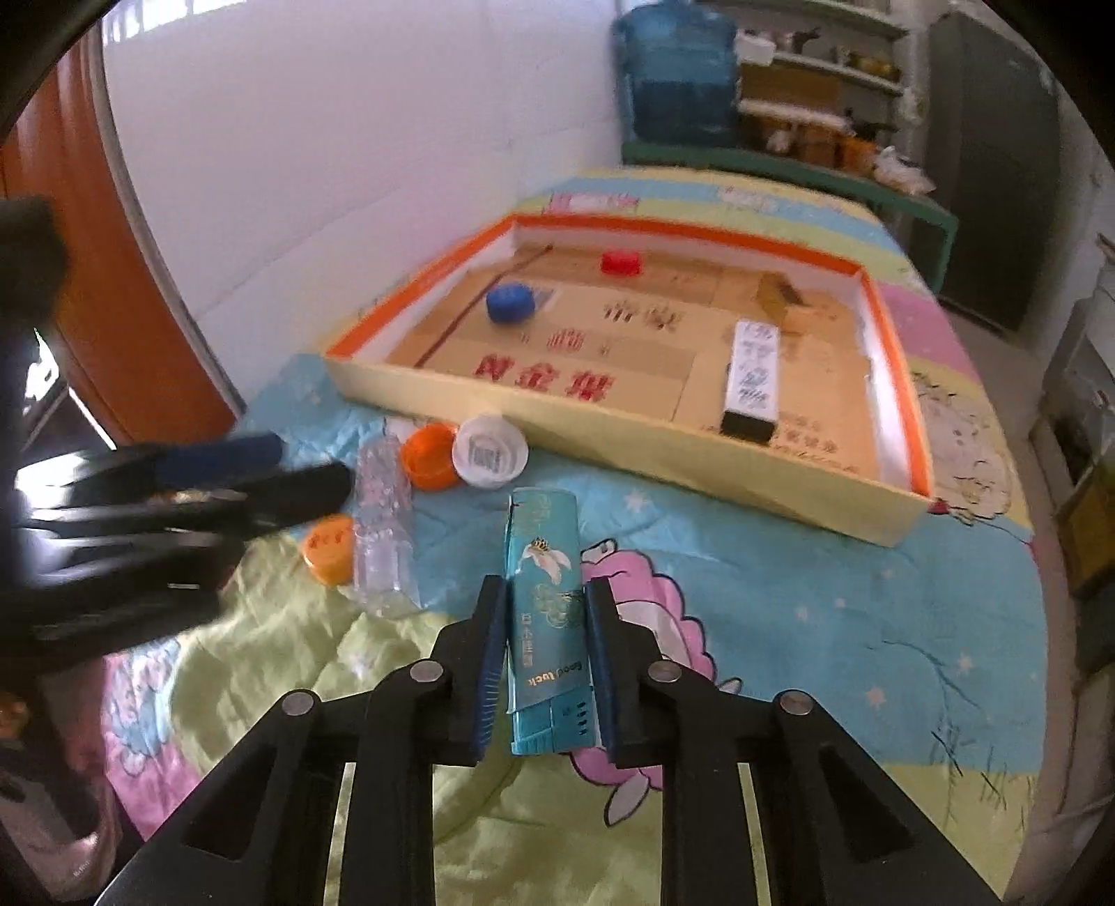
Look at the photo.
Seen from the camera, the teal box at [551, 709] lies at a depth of 9.8 cm.
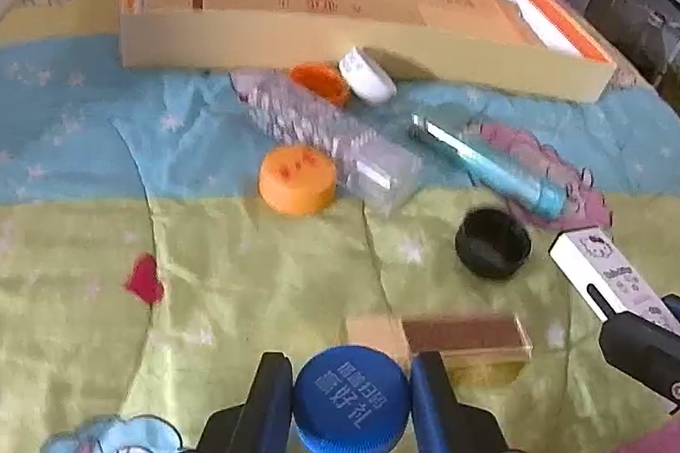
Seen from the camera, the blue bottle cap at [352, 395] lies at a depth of 11.4 cm.
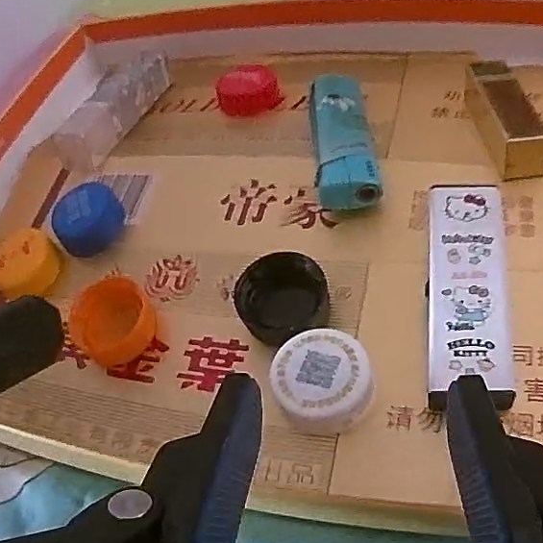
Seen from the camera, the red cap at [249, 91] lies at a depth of 26.5 cm.
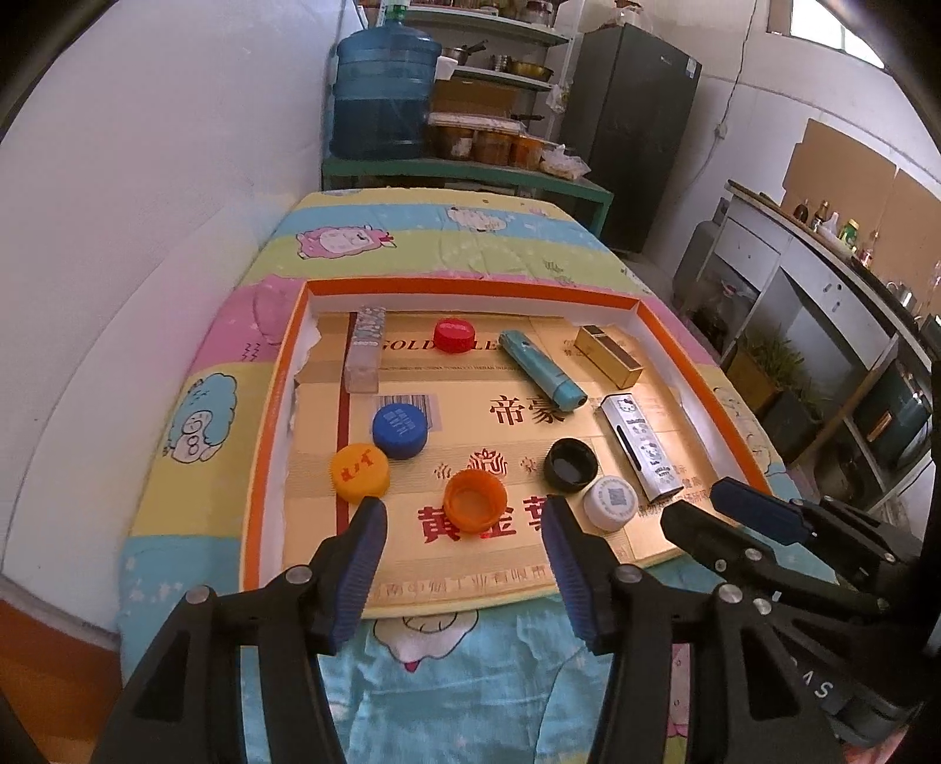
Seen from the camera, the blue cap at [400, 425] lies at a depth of 18.7 cm.
